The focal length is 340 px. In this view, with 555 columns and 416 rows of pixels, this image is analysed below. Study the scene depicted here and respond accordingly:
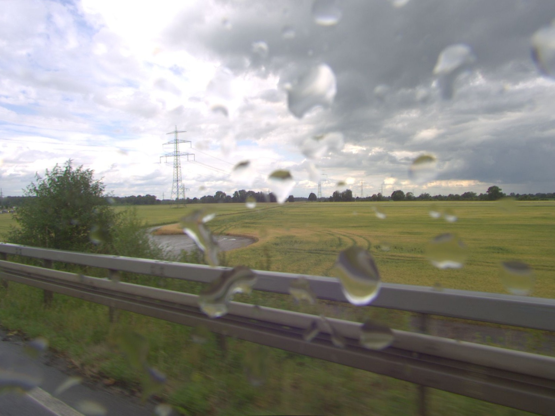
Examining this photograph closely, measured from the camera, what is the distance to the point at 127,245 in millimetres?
7616

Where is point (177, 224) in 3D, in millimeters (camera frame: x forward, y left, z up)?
(75396, 21882, -3534)

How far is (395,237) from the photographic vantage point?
154 feet

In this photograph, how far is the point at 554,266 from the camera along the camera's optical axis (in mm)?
25999

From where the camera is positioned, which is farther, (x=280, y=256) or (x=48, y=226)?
(x=280, y=256)

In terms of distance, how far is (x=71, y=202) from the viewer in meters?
9.50

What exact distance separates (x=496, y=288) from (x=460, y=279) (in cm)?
239

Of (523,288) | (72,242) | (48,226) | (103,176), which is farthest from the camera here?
(523,288)

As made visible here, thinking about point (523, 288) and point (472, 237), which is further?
point (472, 237)

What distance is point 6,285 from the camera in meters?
6.73

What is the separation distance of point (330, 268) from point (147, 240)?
2018 cm

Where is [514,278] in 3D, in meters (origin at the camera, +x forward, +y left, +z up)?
(21.62, -15.41, -4.43)

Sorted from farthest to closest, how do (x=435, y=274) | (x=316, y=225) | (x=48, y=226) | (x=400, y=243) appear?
1. (x=316, y=225)
2. (x=400, y=243)
3. (x=435, y=274)
4. (x=48, y=226)

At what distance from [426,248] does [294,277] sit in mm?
19733

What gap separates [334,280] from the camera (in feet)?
73.3

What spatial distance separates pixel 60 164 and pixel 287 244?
115ft

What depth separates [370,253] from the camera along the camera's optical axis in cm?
3442

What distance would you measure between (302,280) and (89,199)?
15689 mm

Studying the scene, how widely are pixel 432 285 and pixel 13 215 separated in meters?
20.9

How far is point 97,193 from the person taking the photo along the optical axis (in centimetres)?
1062

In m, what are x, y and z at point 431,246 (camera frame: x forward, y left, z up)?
(38.04, -17.42, -4.19)

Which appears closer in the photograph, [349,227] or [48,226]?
[48,226]

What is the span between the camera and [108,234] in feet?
32.3
